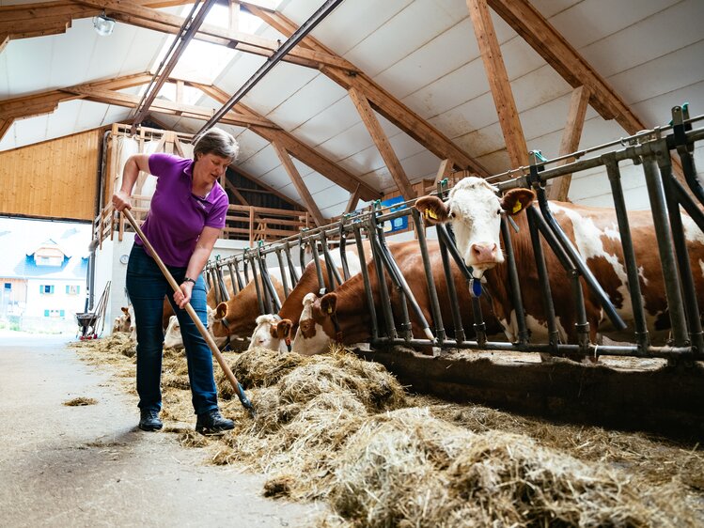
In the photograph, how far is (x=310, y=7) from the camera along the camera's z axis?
959cm

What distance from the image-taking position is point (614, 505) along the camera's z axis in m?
1.13

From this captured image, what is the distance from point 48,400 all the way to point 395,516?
3.38 m

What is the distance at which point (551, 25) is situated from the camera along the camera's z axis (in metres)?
7.38

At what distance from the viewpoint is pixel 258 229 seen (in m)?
18.0

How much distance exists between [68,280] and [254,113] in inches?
570

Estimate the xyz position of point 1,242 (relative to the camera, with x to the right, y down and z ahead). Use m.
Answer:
(-16.21, -0.98, 22.16)

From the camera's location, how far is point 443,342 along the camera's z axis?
3.45m

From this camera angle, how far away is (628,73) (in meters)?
7.59

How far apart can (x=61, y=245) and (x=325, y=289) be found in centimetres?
2290

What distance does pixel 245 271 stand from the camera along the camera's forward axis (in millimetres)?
7570

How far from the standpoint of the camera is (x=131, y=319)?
11.4 meters

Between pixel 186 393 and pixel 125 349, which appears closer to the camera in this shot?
pixel 186 393

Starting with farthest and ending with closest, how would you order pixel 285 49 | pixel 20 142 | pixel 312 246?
pixel 20 142 → pixel 285 49 → pixel 312 246

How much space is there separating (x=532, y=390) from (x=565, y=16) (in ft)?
21.7

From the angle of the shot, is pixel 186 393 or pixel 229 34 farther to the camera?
pixel 229 34

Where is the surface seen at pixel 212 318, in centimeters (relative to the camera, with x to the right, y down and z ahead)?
(-196, 78, 676)

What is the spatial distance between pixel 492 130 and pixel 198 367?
909cm

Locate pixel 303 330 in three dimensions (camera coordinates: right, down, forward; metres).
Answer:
(-0.47, 0.64, 4.66)

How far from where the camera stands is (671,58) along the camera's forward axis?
7043mm

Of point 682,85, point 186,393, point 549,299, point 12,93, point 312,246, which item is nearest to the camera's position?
point 549,299

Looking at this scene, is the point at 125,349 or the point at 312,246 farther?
the point at 125,349

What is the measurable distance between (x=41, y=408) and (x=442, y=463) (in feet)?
10.1
